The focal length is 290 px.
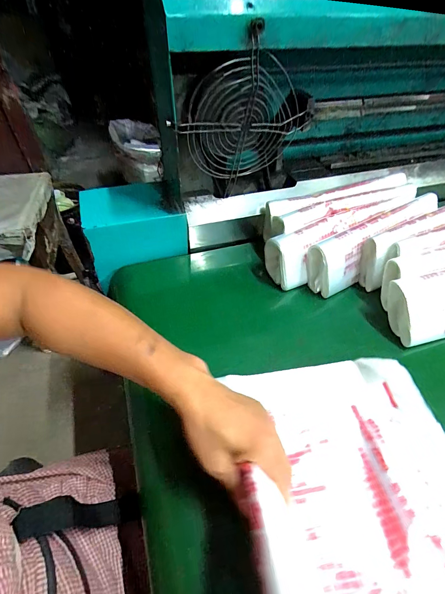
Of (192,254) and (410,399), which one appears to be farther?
(192,254)

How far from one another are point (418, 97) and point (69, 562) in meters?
0.79

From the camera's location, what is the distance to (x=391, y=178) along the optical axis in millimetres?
582

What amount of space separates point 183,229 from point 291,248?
0.19 metres

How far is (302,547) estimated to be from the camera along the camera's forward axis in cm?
25.5

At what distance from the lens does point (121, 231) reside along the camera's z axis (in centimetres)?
48.7

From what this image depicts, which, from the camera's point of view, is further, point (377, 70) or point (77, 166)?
point (77, 166)

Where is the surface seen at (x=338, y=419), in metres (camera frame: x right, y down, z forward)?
(0.133, 0.141, 0.339)

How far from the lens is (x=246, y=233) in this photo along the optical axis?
0.58 m

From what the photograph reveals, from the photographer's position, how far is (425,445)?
310 mm

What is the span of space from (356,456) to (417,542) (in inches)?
3.00

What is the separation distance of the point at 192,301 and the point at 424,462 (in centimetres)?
42.4

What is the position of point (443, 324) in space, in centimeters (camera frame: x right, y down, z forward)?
(31.1, 3.9, 41.5)

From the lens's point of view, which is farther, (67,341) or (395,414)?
(395,414)

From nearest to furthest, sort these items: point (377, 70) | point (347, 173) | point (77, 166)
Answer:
point (377, 70) → point (347, 173) → point (77, 166)

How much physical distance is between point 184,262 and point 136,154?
1.50 metres

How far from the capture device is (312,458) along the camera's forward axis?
312mm

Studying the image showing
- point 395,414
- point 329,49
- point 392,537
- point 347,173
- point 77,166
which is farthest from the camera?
point 77,166

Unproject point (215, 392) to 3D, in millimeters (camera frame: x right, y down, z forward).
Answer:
(-6, 86, 264)

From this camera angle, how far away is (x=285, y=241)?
1.566 feet

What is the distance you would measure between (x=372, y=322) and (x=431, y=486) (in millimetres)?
239

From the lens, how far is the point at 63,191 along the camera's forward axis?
135.9cm

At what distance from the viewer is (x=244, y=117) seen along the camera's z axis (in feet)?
1.35
